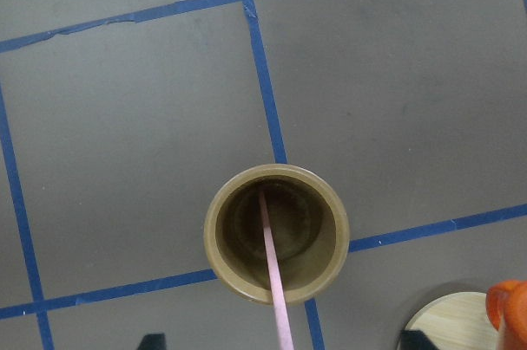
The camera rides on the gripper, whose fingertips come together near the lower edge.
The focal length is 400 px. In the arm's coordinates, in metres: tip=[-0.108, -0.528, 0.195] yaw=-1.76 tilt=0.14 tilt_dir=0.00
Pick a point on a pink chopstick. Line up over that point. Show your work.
Pink chopstick: at (277, 310)
Going straight down, the gripper lands at: (277, 316)
Gap right in the image ≈ 0.000 m
Gap up in the image ≈ 0.001 m
Image right, in the arm's axes = (cos(yaw), sin(yaw)) = (cos(-1.76), sin(-1.76)) = (-0.188, -0.982)
Image up, in the arm's axes = (-sin(yaw), cos(yaw)) = (0.982, -0.188)
Move = gap right * image right + gap up * image up = 0.000 * (-0.188, -0.982) + 0.001 * (0.982, -0.188) = (0.001, 0.000) m
Target = tip + move = (-0.108, -0.528) + (0.001, 0.000) = (-0.107, -0.528) m
Distance to move = sqrt(0.001^2 + 0.000^2) = 0.001 m
Lined up before the move (within 0.02 m)? 0.001 < 0.02, so yes
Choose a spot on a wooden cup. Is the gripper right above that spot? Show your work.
Wooden cup: at (214, 241)
Going straight down, the gripper lands at: (277, 316)
Gap right in the image ≈ -0.035 m
Gap up in the image ≈ 0.037 m
Image right, in the arm's axes = (cos(yaw), sin(yaw)) = (cos(-1.76), sin(-1.76)) = (-0.188, -0.982)
Image up, in the arm's axes = (-sin(yaw), cos(yaw)) = (0.982, -0.188)
Move = gap right * image right + gap up * image up = -0.035 * (-0.188, -0.982) + 0.037 * (0.982, -0.188) = (0.043, 0.027) m
Target = tip + move = (-0.108, -0.528) + (0.043, 0.027) = (-0.065, -0.501) m
Distance to move = sqrt(0.043^2 + 0.027^2) = 0.051 m
Lined up (within 0.02 m)? 0.051 >= 0.02, so no
